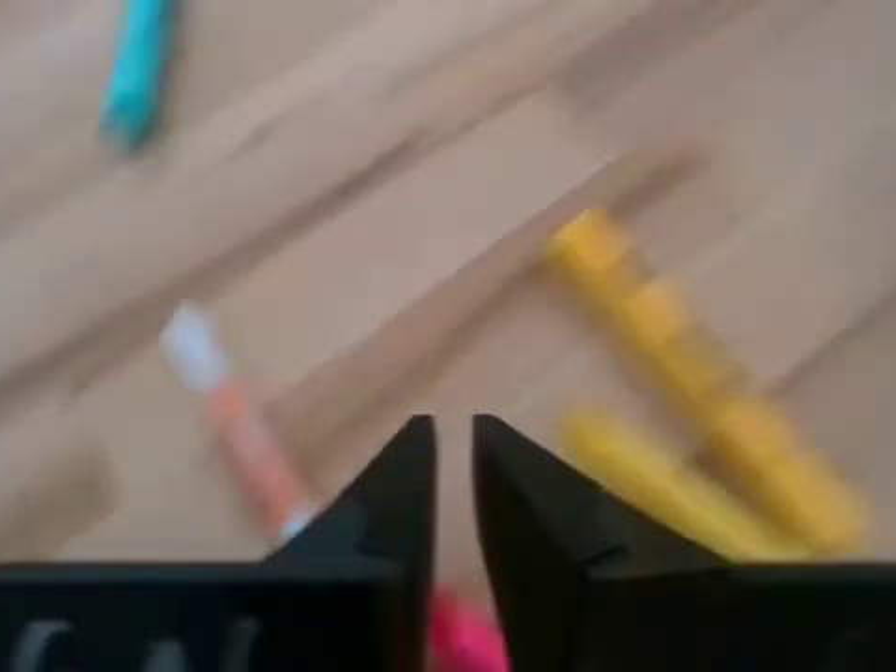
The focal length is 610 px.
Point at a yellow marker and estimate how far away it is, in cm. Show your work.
Pixel: (790, 482)
Edges: (565, 226), (849, 548)
Size in pixels = √((849 - 565)² + (548 - 226)²) = 429 px
Real size ≈ 12.2 cm
Depth = focal length × real size / size in pixels = 610 × 12.2 / 429 = 17.3 cm
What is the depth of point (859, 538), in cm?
17.5
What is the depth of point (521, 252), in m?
0.209
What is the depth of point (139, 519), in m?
0.188
